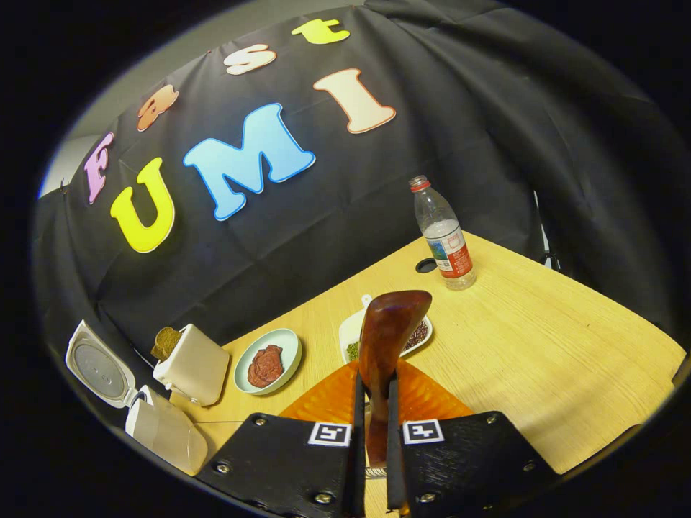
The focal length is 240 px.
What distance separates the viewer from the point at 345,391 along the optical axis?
3.70 inches

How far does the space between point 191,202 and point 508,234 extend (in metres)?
1.061

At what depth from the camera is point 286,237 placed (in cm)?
71.2

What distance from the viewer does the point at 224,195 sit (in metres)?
0.647

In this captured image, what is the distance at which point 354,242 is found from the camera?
73.5 cm

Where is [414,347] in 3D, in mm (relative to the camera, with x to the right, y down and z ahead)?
(99, 150, 313)

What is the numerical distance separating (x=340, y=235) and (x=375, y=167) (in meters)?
0.264

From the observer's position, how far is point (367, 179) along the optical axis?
0.672m

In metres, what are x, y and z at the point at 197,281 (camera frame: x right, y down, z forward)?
(-0.548, 0.090, 0.724)

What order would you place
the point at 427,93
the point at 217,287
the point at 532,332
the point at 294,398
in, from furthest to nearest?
the point at 217,287
the point at 427,93
the point at 294,398
the point at 532,332

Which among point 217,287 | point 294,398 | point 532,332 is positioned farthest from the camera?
point 217,287

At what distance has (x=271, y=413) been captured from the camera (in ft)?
1.083

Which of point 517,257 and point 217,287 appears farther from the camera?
point 217,287

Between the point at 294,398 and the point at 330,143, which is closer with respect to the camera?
the point at 294,398

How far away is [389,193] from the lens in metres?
0.690

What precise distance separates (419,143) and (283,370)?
2.659ft

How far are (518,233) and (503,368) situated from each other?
59.5cm

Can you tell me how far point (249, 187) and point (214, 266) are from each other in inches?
12.73

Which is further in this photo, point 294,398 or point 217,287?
point 217,287

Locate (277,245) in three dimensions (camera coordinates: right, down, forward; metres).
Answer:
(-0.217, -0.048, 0.717)

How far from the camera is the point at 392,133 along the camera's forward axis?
24.66 inches

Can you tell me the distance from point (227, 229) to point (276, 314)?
14.81 inches

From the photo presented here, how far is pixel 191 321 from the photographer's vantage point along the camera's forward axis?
2.512 feet
